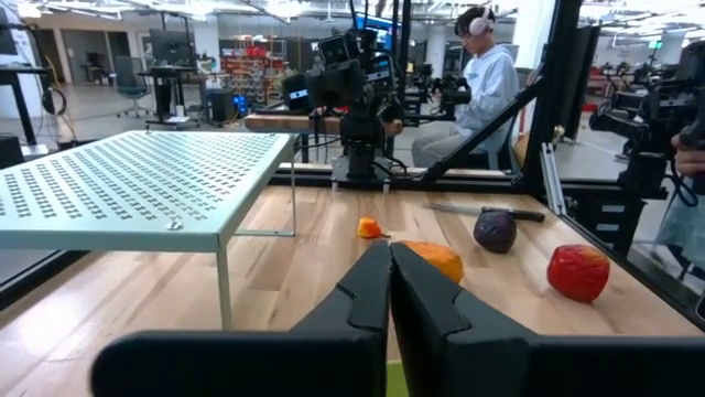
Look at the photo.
If the arm carries something sideways from the small fruit at (578, 266) to the orange oblong fruit at (438, 255), which direction does it move across the picture, left or right? Format: JSON
Answer:
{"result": "left"}
Suppose the orange oblong fruit at (438, 255) and the small fruit at (578, 266) swapped positions. From the camera's view, which side of the orange oblong fruit at (438, 255) would the small fruit at (578, 266) sit on, left or right? Format: JSON
Answer:
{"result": "left"}
